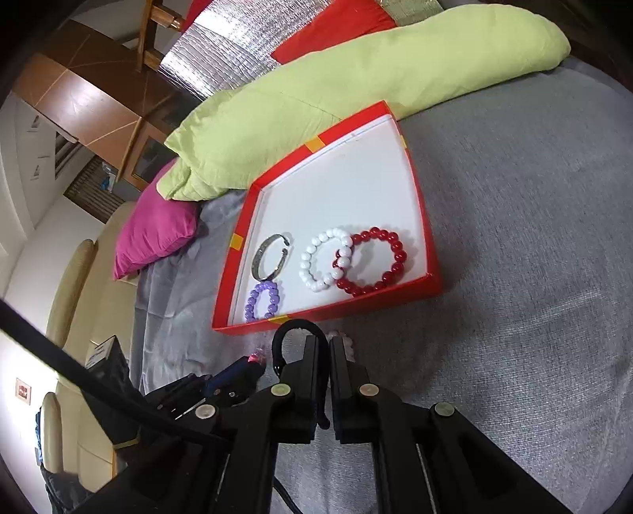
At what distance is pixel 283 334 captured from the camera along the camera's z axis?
13.1cm

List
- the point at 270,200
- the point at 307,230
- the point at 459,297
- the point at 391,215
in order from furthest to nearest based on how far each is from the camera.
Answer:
the point at 270,200 → the point at 307,230 → the point at 391,215 → the point at 459,297

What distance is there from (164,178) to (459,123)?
0.608m

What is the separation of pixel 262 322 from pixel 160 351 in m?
0.456

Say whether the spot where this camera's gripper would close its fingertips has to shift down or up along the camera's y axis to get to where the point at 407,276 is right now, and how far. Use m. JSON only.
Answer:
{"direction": "up", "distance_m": 0.038}

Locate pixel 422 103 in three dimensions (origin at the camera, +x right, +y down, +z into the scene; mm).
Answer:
(132, -227, 233)

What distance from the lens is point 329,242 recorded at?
0.769ft

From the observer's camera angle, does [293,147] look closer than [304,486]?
No

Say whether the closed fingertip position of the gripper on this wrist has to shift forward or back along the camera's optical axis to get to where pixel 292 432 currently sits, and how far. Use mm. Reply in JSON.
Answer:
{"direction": "back", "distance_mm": 61}

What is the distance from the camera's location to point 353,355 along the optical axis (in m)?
0.170

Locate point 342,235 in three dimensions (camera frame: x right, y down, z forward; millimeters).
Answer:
(18, -38, 206)

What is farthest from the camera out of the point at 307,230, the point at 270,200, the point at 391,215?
the point at 270,200

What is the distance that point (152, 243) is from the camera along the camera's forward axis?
56.0cm

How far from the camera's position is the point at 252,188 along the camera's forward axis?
1.295 ft

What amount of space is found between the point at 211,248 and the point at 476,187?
507mm

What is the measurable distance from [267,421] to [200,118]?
0.601 m

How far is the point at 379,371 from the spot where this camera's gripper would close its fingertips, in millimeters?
52

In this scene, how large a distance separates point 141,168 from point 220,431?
122.8cm

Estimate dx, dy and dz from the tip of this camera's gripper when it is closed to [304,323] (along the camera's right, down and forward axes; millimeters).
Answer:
(-10, -12, 1)

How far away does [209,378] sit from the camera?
20.6 cm

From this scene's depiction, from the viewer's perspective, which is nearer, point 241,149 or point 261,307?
point 261,307

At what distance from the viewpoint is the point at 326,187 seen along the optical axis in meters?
0.283

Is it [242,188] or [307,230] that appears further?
[242,188]

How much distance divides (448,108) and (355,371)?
0.313 metres

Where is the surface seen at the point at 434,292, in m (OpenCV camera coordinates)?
(0.073, 0.009, 0.144)

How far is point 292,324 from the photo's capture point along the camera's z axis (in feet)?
0.432

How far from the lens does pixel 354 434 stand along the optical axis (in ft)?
0.222
